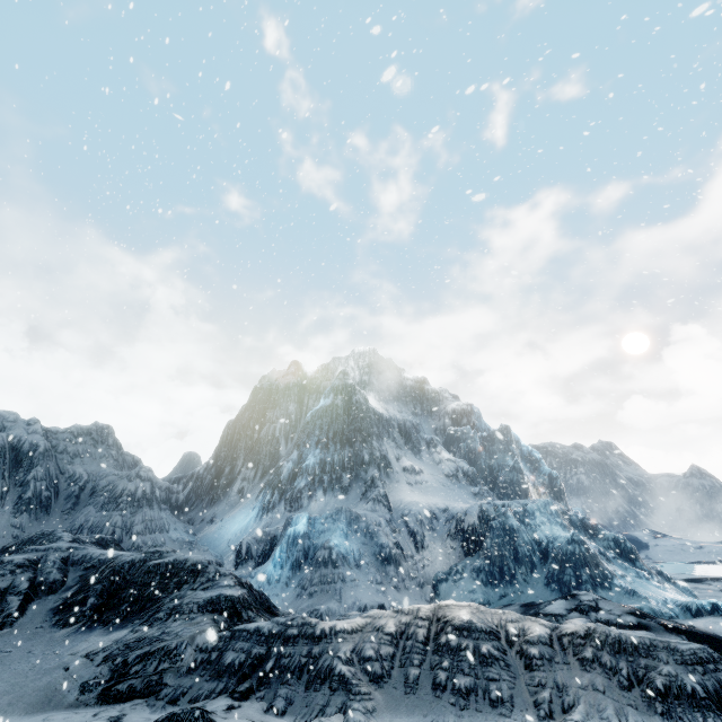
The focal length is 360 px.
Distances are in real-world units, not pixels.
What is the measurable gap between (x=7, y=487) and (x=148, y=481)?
7880 mm

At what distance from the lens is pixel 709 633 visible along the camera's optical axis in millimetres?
11484

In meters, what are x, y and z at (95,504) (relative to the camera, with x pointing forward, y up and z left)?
(25.06, -9.99, 18.44)

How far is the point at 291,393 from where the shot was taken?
1860 inches

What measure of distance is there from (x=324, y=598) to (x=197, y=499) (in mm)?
27901

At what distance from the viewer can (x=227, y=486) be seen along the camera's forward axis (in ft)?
127

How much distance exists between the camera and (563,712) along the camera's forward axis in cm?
629

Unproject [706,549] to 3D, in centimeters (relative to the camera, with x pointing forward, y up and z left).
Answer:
(5119, -2679, -4903)

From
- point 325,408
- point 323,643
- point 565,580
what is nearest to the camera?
point 323,643

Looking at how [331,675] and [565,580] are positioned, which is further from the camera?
[565,580]

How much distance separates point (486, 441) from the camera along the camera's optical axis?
40562mm

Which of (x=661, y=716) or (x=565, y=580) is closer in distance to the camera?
(x=661, y=716)

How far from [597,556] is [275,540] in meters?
17.1

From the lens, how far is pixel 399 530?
22.5m

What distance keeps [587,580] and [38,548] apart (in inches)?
925

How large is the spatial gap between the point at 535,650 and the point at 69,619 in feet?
40.4

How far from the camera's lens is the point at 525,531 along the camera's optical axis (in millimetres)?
20719

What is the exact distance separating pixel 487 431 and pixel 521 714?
3923 cm

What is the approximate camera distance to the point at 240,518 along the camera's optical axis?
32.3 metres

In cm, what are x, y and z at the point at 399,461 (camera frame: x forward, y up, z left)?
(3459, -968, -373)

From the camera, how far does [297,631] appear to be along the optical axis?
8.96 m

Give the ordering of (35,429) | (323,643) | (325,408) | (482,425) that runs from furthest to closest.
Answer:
(482,425) > (325,408) > (35,429) > (323,643)

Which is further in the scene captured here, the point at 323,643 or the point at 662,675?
the point at 323,643
